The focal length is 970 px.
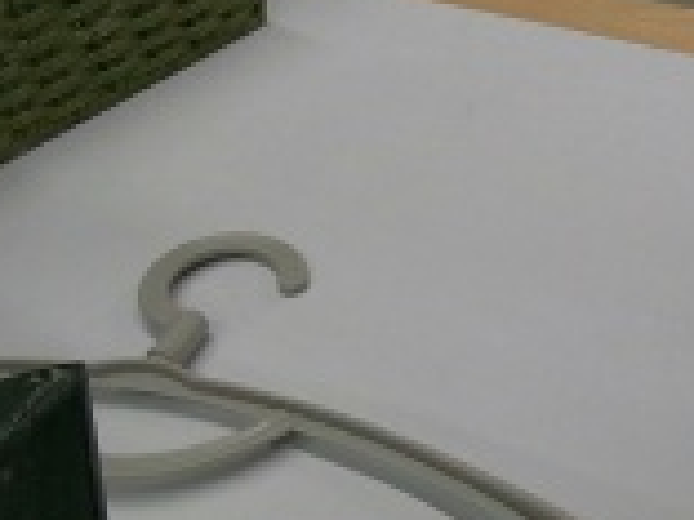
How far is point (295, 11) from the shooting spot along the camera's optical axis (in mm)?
608

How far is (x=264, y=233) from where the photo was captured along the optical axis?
0.415m

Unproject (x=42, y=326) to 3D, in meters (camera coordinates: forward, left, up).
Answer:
(0.388, 0.114, -0.026)

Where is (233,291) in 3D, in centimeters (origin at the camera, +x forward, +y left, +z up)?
(38.6, 4.2, -1.3)

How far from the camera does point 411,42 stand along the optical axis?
1.782 feet

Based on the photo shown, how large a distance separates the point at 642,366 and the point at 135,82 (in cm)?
33.9

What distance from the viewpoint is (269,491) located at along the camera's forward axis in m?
0.298

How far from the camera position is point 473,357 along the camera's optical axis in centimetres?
32.9

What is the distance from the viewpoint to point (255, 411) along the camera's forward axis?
323mm

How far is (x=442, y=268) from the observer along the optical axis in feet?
1.221

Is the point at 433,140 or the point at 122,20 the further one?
the point at 122,20

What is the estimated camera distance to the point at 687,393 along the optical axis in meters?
0.296

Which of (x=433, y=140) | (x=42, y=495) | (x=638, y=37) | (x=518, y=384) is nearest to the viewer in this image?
(x=42, y=495)

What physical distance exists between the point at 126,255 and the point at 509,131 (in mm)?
178

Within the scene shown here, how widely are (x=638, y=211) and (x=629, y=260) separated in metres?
0.032

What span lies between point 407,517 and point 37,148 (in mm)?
316

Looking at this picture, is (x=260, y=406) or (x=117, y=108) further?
(x=117, y=108)

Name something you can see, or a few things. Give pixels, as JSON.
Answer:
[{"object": "hanger", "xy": [393, 468]}]
